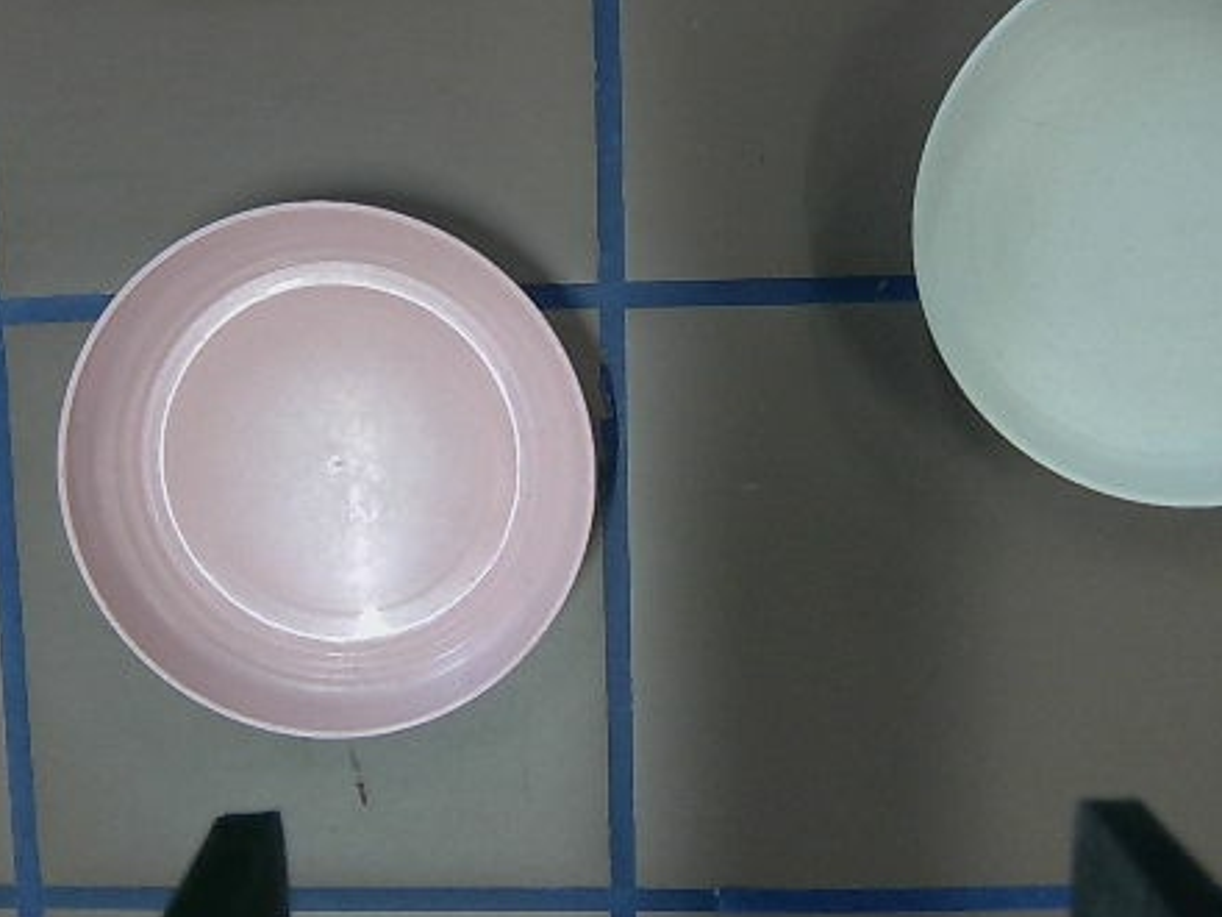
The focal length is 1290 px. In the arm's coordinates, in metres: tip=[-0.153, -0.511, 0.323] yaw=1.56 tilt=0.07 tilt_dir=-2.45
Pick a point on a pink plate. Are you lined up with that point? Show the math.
Pink plate: pixel (329, 471)
Going straight down, the gripper lands at: (651, 467)
Offset right in the picture: about -0.125 m
Offset up in the picture: about 0.001 m
Picture right, in the arm's axes = (cos(yaw), sin(yaw)) = (cos(1.56), sin(1.56)) = (0.011, 1.000)
Picture up, in the arm's axes = (-sin(yaw), cos(yaw)) = (-1.000, 0.011)
Move = offset right * picture right + offset up * picture up = -0.125 * (0.011, 1.000) + 0.001 * (-1.000, 0.011) = (-0.002, -0.125) m
New position = tip + move = (-0.153, -0.511) + (-0.002, -0.125) = (-0.155, -0.636) m
Distance to move = sqrt((-0.002)^2 + (-0.125)^2) = 0.125 m
Lined up (within 0.02 m)? 0.125 >= 0.02, so no
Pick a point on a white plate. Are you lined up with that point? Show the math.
White plate: pixel (1190, 212)
Going straight down, the gripper lands at: (651, 467)
Offset right in the picture: about 0.197 m
Offset up in the picture: about 0.092 m
Picture right, in the arm's axes = (cos(yaw), sin(yaw)) = (cos(1.56), sin(1.56)) = (0.011, 1.000)
Picture up, in the arm's axes = (-sin(yaw), cos(yaw)) = (-1.000, 0.011)
Move = offset right * picture right + offset up * picture up = 0.197 * (0.011, 1.000) + 0.092 * (-1.000, 0.011) = (-0.090, 0.198) m
New position = tip + move = (-0.153, -0.511) + (-0.090, 0.198) = (-0.243, -0.313) m
Distance to move = sqrt((-0.090)^2 + 0.198^2) = 0.217 m
Lined up (within 0.02 m)? 0.217 >= 0.02, so no
